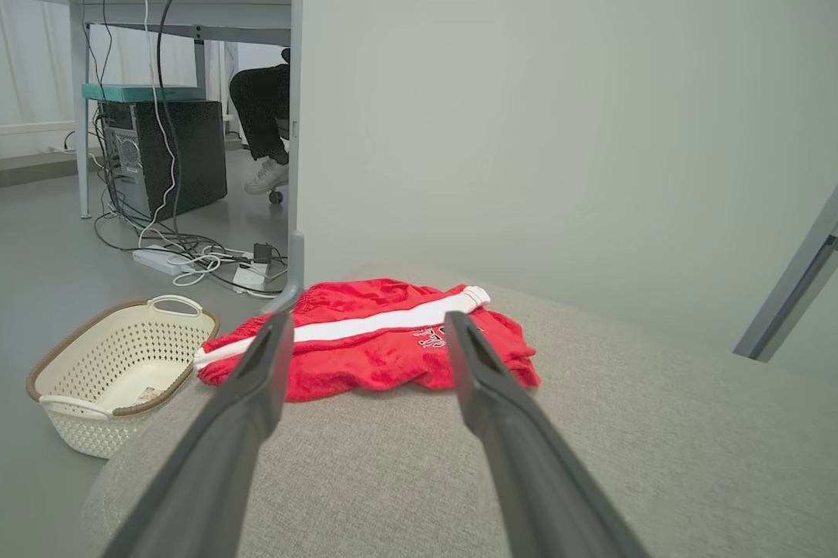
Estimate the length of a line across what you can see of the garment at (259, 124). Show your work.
Actual size ≈ 37.7 cm
Edges: (259, 68), (259, 157)
Apparent size = 157 − 68 = 89 px
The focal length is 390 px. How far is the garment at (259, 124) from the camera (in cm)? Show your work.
Depth = focal length × actual size / apparent size = 390 × 37.7 / 89 = 165.2 cm
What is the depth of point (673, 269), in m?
0.677
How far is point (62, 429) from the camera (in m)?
0.603
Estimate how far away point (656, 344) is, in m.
0.435
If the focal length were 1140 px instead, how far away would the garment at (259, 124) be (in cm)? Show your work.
Depth = focal length × actual size / apparent size = 1140 × 37.7 / 89 = 482.9 cm
